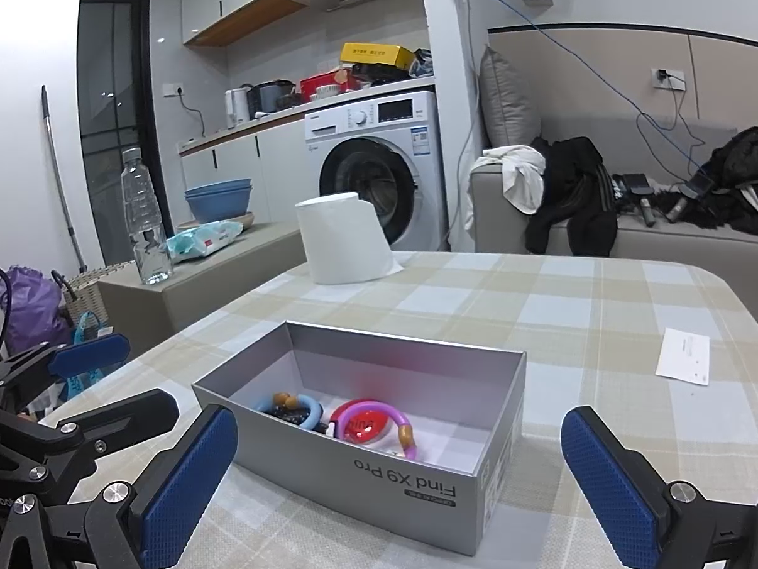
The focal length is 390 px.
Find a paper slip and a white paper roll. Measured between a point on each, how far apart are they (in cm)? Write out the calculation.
Paper slip: at (685, 357), depth ≈ 27.2 cm
White paper roll: at (346, 246), depth ≈ 53.8 cm
Difference in the image plane ≈ 34.9 cm
Depth difference = 53.8 - 27.2 = 26.6 cm
Distance = √(difference in the image plane² + depth difference²) = √(34.9² + 26.6²) = 43.9 cm
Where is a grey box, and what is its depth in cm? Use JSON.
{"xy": [458, 393], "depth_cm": 24.0}
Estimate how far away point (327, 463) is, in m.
0.170
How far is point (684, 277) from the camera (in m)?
0.423
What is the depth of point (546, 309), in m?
0.401
